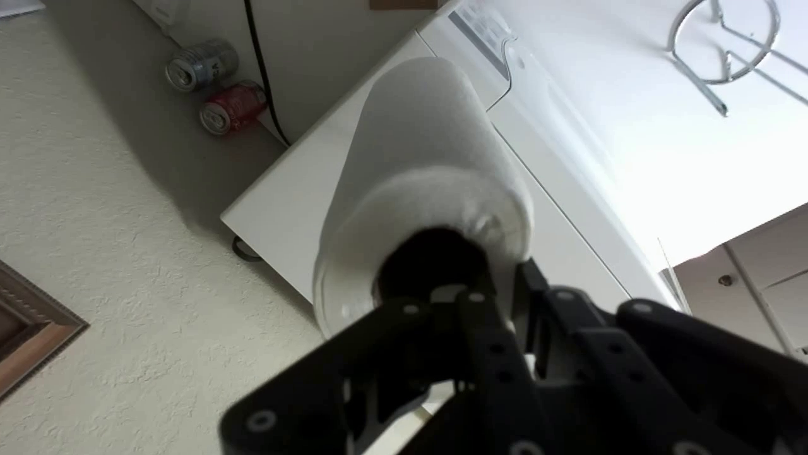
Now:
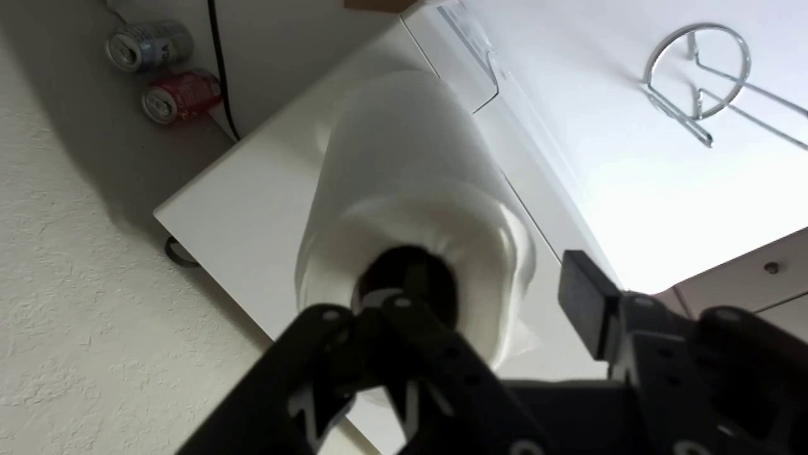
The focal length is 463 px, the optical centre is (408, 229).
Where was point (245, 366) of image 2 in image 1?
[309, 344]
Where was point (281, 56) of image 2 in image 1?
[316, 61]
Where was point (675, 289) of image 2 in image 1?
[726, 248]
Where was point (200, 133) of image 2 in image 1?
[251, 139]
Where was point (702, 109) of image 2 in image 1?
[731, 71]
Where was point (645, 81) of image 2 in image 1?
[669, 48]
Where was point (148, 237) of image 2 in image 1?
[218, 237]
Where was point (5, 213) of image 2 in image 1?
[105, 227]
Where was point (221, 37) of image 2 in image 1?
[261, 49]
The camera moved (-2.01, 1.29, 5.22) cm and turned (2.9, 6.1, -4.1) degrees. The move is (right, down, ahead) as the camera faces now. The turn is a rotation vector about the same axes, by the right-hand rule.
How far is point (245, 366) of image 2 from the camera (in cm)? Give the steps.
Match in image 1: (309, 344)
Lens distortion: small
Without the rotation = (309, 344) rotated by (-2.9, -6.1, 4.1) degrees = (245, 364)
Parallax in y = 364 - 366 = -2 px, too small to triangulate
Depth ~ 60.0 cm
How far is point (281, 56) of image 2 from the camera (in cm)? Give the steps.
Match in image 1: (316, 61)
Lens distortion: small
Without the rotation = (316, 61) rotated by (-2.9, -6.1, 4.1) degrees = (277, 75)
Parallax in y = 75 - 56 = 19 px
Pixels from centre = 75 - 229 = -154 px
Depth = (focal length * move down - pixels from centre * move ahead) / parallax = (463 * 1.29 - (-154) * 5.22) / 19 = (597.27 - (-803.88)) / 19 = 1401.15 / 19 = 73.7 cm
